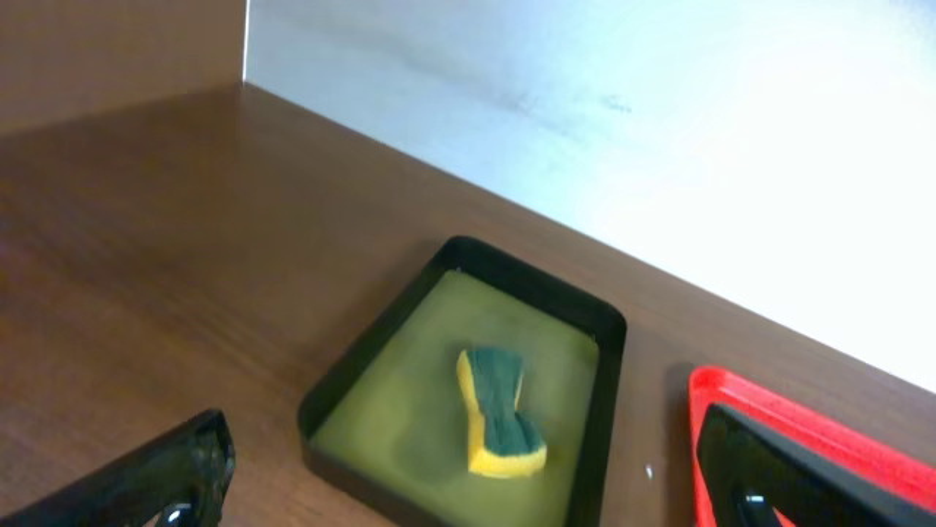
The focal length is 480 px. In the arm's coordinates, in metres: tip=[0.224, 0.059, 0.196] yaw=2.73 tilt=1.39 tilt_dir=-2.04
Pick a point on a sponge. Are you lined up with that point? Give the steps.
Sponge: pixel (505, 439)
Where the gripper would land, going straight down: below the image
Gap right in the image: about 0.084 m
Gap up in the image: about 0.125 m
Image right, in the arm's axes = (cos(yaw), sin(yaw)) = (cos(2.73), sin(2.73)) = (-0.916, 0.400)
Image up, in the arm's axes = (-sin(yaw), cos(yaw)) = (-0.400, -0.916)
Move = gap right * image right + gap up * image up = 0.084 * (-0.916, 0.400) + 0.125 * (-0.400, -0.916) = (-0.127, -0.081) m
Target = tip + move = (0.224, 0.059) + (-0.127, -0.081) = (0.097, -0.022) m
Distance to move = sqrt((-0.127)^2 + (-0.081)^2) = 0.151 m
Lined up (within 0.02 m)? 0.151 >= 0.02, so no
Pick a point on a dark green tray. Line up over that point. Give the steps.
Dark green tray: pixel (382, 412)
Where the gripper would land, going straight down: below the image
Gap right in the image: about 0.002 m
Gap up in the image: about 0.147 m
Image right, in the arm's axes = (cos(yaw), sin(yaw)) = (cos(2.73), sin(2.73)) = (-0.916, 0.400)
Image up, in the arm's axes = (-sin(yaw), cos(yaw)) = (-0.400, -0.916)
Move = gap right * image right + gap up * image up = 0.002 * (-0.916, 0.400) + 0.147 * (-0.400, -0.916) = (-0.061, -0.134) m
Target = tip + move = (0.224, 0.059) + (-0.061, -0.134) = (0.163, -0.075) m
Distance to move = sqrt((-0.061)^2 + (-0.134)^2) = 0.147 m
Lined up before moving (within 0.02 m)? 0.147 >= 0.02, so no
